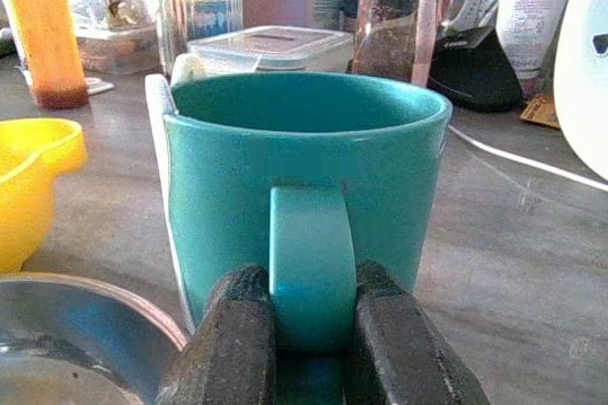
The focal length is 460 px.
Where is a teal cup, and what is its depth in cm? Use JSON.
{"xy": [299, 175], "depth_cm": 9.7}
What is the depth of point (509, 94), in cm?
43.2
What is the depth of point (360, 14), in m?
0.417
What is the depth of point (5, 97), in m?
0.479
